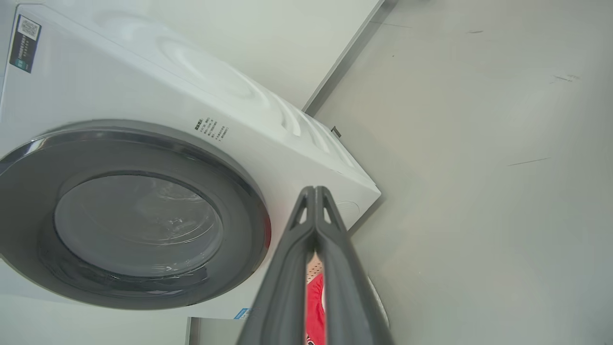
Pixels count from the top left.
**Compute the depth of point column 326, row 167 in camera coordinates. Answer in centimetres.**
35.0

